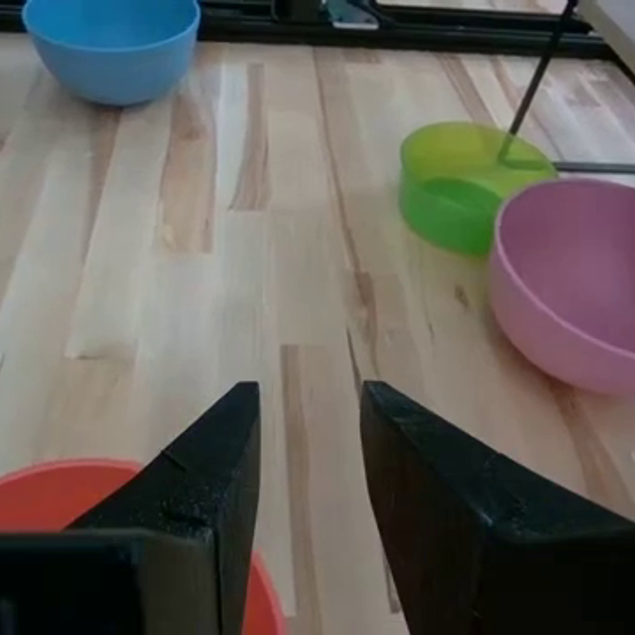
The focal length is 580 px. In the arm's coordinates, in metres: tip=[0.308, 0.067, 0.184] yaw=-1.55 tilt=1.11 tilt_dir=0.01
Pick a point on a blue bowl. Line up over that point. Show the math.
Blue bowl: at (133, 52)
Where the gripper would land: (287, 611)
Error right in the image ≈ -0.112 m
Error up in the image ≈ 0.394 m
Image right, in the arm's axes = (cos(yaw), sin(yaw)) = (cos(-1.55), sin(-1.55)) = (0.021, -1.000)
Image up, in the arm's axes = (-sin(yaw), cos(yaw)) = (1.000, 0.021)
Move = error right × image right + error up × image up = -0.112 × (0.021, -1.000) + 0.394 × (1.000, 0.021) = (0.392, 0.120) m
Goal = tip + move = (0.308, 0.067) + (0.392, 0.120) = (0.700, 0.187) m
Length of the move = √(0.392² + 0.120²) = 0.410 m
Lined up before moving (within 0.02 m)? 0.410 ≥ 0.02, so no
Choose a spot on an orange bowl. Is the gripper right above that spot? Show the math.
Orange bowl: at (43, 494)
Where the gripper would land: (287, 611)
Error right in the image ≈ -0.095 m
Error up in the image ≈ 0.041 m
Image right, in the arm's axes = (cos(yaw), sin(yaw)) = (cos(-1.55), sin(-1.55)) = (0.021, -1.000)
Image up, in the arm's axes = (-sin(yaw), cos(yaw)) = (1.000, 0.021)
Move = error right × image right + error up × image up = -0.095 × (0.021, -1.000) + 0.041 × (1.000, 0.021) = (0.039, 0.096) m
Goal = tip + move = (0.308, 0.067) + (0.039, 0.096) = (0.347, 0.163) m
Length of the move = √(0.039² + 0.096²) = 0.104 m
Lined up (within 0.02 m)? 0.104 ≥ 0.02, so no
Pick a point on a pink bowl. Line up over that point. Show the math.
Pink bowl: at (630, 300)
Where the gripper would land: (287, 611)
Error right in the image ≈ 0.235 m
Error up in the image ≈ 0.205 m
Image right, in the arm's axes = (cos(yaw), sin(yaw)) = (cos(-1.55), sin(-1.55)) = (0.021, -1.000)
Image up, in the arm's axes = (-sin(yaw), cos(yaw)) = (1.000, 0.021)
Move = error right × image right + error up × image up = 0.235 × (0.021, -1.000) + 0.205 × (1.000, 0.021) = (0.210, -0.231) m
Goal = tip + move = (0.308, 0.067) + (0.210, -0.231) = (0.518, -0.164) m
Length of the move = √(0.210² + (-0.231)²) = 0.312 m
Lined up before moving (within 0.02 m)? 0.312 ≥ 0.02, so no
